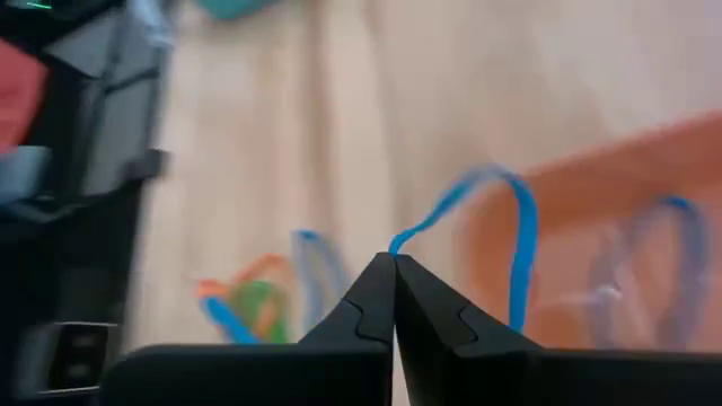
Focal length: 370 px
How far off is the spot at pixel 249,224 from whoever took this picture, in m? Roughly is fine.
0.26
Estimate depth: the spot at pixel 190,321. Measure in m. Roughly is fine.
0.26
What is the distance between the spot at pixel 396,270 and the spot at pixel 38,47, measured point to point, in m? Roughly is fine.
0.65
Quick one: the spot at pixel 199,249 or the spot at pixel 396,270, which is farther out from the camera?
spot at pixel 199,249
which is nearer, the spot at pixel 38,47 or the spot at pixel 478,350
spot at pixel 478,350
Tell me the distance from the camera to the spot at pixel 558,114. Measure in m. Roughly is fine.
0.20
